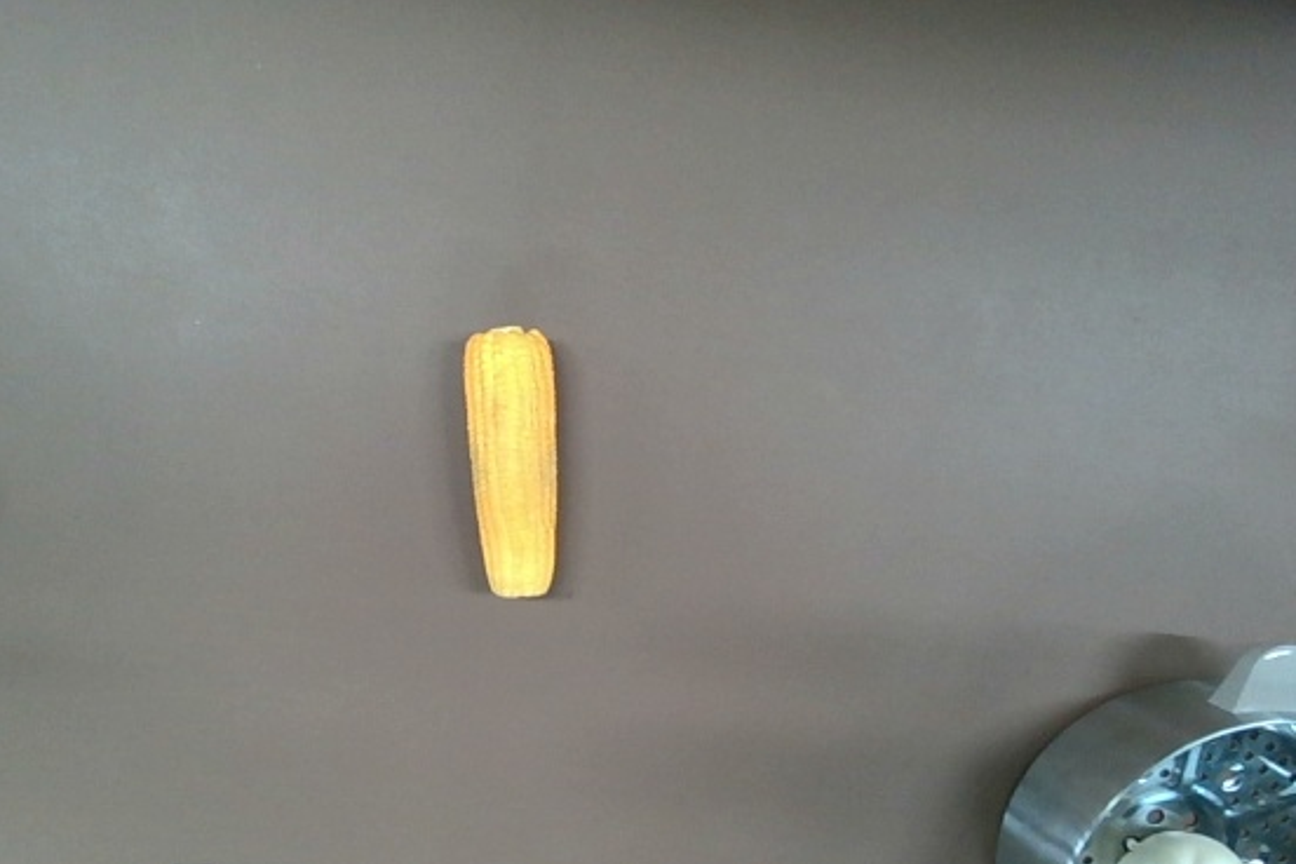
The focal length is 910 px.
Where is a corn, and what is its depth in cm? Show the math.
Pixel: (510, 372)
Edge pixels: (510, 327), (510, 597)
Size in pixels = 597 - 327 = 270 px
True size ≈ 15.3 cm
Distance = focal length * true size / size in pixels = 910 * 15.3 / 270 = 51.6 cm
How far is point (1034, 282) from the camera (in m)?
0.534
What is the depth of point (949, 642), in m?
0.574
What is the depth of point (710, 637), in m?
0.571
